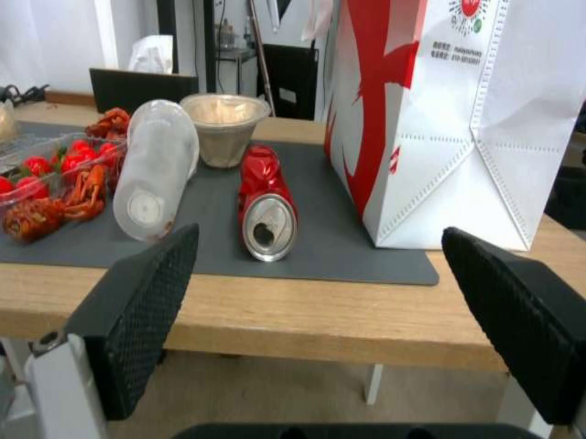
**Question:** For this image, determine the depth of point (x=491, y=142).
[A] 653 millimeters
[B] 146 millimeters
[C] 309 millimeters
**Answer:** C

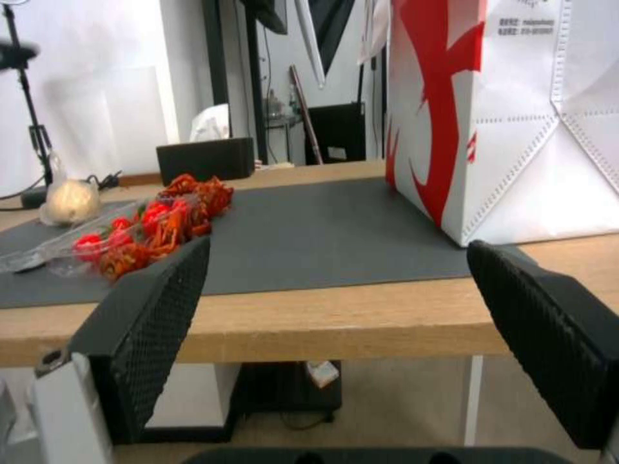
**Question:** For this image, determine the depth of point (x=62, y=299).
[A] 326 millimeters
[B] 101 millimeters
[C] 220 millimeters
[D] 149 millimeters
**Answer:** A

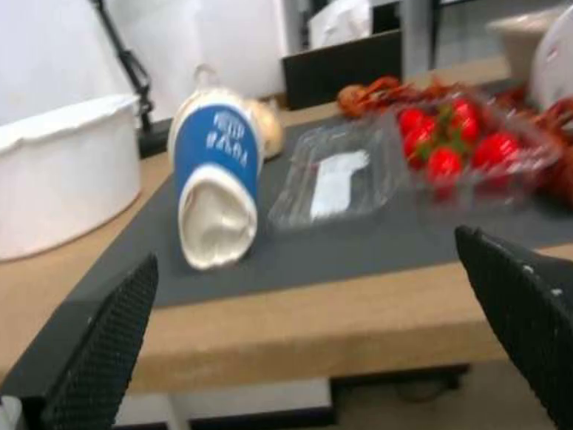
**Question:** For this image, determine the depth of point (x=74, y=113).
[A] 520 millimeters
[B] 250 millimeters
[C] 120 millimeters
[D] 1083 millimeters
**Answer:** A

